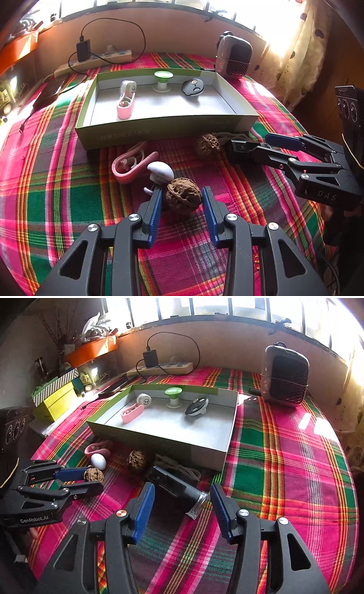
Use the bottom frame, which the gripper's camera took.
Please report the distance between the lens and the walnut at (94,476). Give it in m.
0.149 m
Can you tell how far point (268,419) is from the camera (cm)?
21.3 cm
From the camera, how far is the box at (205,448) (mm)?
140 mm
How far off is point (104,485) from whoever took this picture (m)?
0.161 m
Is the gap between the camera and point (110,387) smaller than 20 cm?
No
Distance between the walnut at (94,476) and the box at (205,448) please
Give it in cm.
13.7 cm
